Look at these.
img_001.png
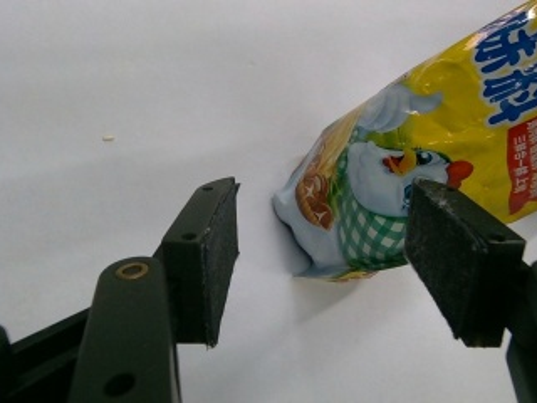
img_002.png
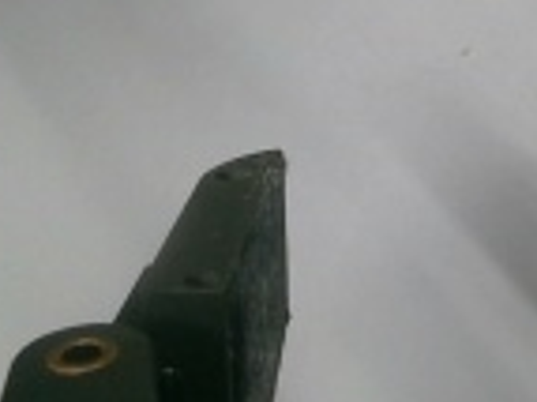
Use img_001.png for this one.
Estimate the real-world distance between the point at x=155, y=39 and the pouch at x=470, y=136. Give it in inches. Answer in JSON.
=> {"estimate_in": 7.0}
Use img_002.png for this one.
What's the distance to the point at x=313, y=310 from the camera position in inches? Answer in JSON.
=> {"estimate_in": 7.0}
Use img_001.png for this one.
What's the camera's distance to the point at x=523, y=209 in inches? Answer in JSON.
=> {"estimate_in": 3.9}
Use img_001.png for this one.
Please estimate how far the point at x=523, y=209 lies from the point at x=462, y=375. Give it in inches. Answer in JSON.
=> {"estimate_in": 6.3}
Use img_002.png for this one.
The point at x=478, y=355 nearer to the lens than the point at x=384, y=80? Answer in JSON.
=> {"estimate": true}
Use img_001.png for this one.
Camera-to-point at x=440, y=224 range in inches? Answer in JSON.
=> {"estimate_in": 3.3}
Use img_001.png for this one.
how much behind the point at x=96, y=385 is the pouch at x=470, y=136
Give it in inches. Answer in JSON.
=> {"estimate_in": 3.1}
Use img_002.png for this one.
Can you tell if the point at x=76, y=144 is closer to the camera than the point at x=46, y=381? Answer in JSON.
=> {"estimate": false}
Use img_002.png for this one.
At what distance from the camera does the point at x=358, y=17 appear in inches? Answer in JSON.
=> {"estimate_in": 8.2}
